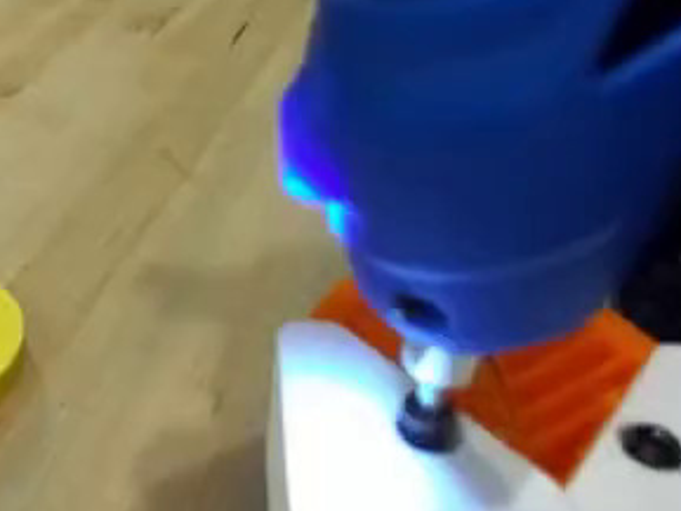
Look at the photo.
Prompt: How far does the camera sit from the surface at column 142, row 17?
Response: 672 mm

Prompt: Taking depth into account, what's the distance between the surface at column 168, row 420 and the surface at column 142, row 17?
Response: 419 mm

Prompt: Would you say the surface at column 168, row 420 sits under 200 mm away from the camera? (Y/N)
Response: N

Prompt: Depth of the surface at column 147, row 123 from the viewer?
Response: 543 mm

